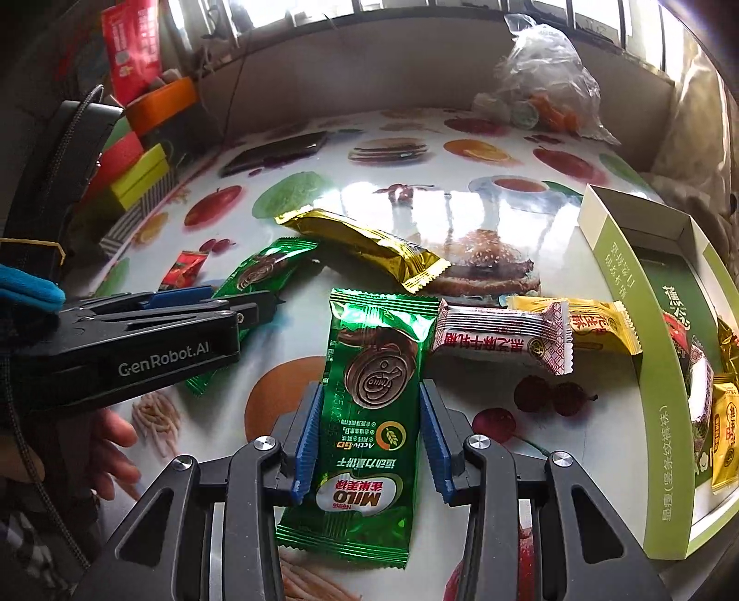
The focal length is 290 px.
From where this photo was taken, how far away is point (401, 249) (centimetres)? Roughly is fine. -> 16
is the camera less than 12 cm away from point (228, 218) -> No.
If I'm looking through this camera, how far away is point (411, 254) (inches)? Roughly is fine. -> 6
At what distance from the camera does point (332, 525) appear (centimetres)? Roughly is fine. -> 8
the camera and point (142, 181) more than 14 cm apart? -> Yes.
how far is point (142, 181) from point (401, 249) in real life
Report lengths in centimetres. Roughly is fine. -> 50
